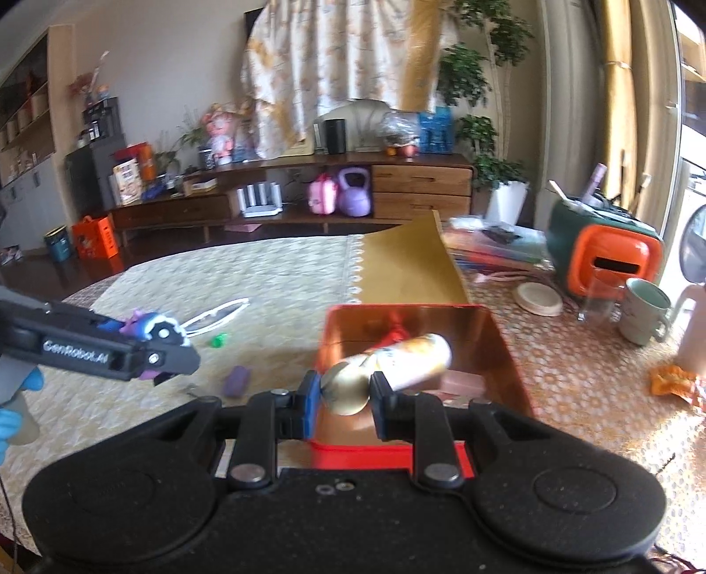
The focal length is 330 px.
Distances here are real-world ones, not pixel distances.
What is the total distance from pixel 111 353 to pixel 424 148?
6.334ft

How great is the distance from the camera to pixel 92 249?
2056mm

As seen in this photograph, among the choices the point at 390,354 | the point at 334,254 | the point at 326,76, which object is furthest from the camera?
the point at 326,76

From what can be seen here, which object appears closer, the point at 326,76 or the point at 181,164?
the point at 326,76

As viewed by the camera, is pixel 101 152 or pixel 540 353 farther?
pixel 101 152

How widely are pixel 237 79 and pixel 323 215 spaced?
1.097m

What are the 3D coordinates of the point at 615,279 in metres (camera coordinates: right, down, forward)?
(0.421, -0.035, 0.388)

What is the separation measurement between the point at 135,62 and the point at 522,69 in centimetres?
266.7

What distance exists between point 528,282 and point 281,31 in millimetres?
1915

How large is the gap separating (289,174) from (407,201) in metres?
0.838

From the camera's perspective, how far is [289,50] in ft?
4.777

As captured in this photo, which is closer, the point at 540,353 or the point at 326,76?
the point at 540,353

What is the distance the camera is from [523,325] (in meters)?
0.421

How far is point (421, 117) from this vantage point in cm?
163.4

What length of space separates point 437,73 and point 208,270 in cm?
154.6

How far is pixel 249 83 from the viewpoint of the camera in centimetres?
154.0

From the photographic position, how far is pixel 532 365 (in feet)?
1.159

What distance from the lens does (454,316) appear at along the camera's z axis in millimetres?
363

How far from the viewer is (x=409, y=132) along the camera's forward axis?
155.0 cm

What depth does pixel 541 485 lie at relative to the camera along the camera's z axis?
47 millimetres

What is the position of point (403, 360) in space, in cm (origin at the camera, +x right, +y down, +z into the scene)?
(5.3, 5.5, 30.7)

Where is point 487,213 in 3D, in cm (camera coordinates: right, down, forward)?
(74.0, -46.9, 158.4)

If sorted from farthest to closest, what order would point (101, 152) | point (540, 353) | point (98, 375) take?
point (101, 152)
point (540, 353)
point (98, 375)
